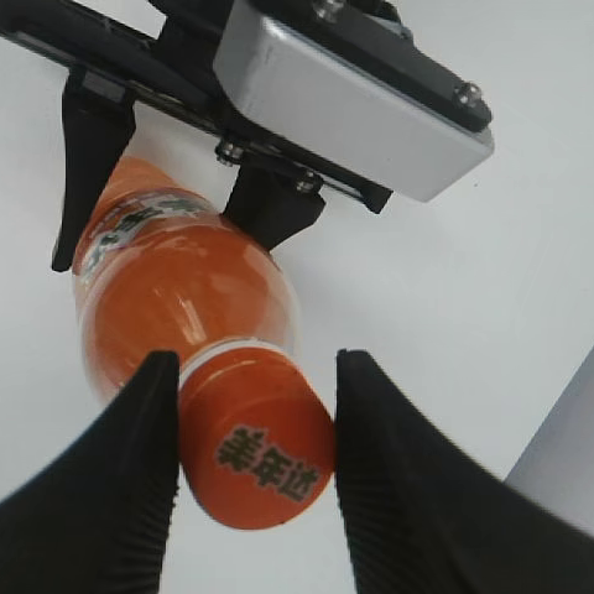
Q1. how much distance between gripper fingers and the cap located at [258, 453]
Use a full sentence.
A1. The gap between the jaw tips and the cap located at [258, 453] is about 0.02 metres.

